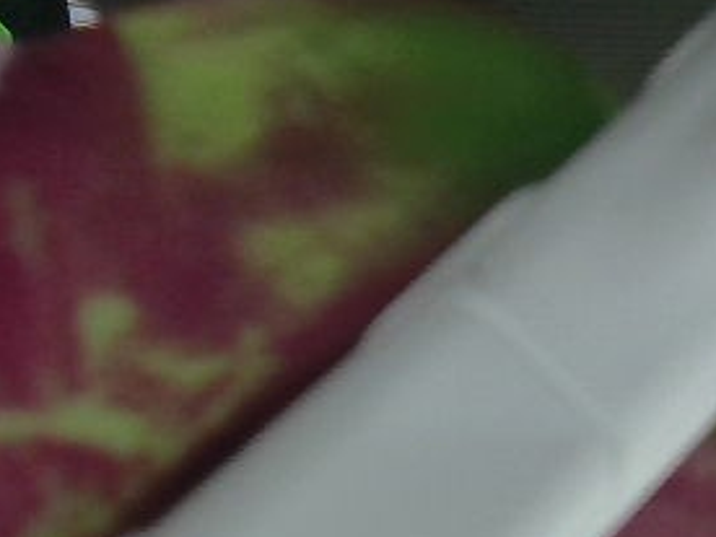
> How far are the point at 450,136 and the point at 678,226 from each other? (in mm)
~21 millimetres
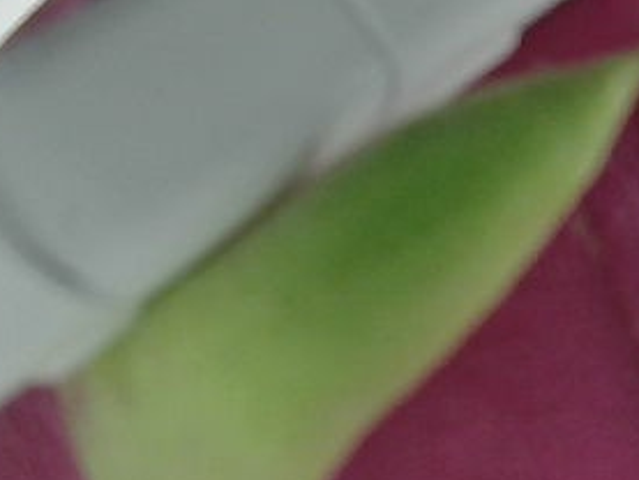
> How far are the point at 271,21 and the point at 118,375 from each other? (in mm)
~25 millimetres
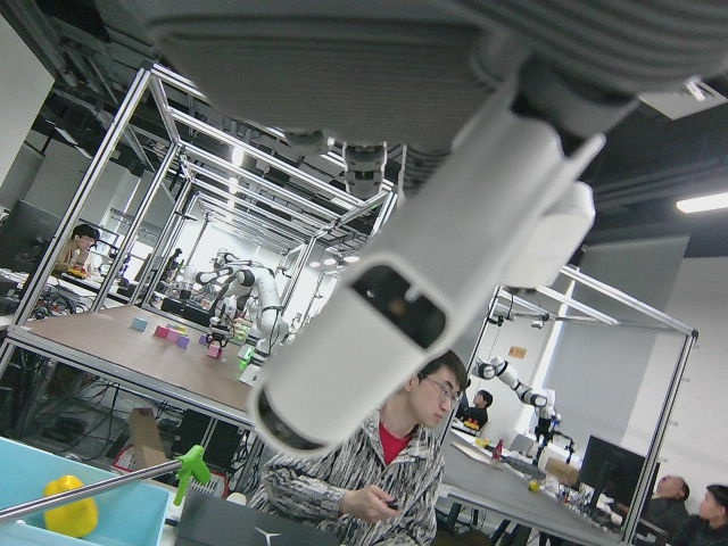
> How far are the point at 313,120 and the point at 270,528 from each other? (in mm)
~1182 millimetres
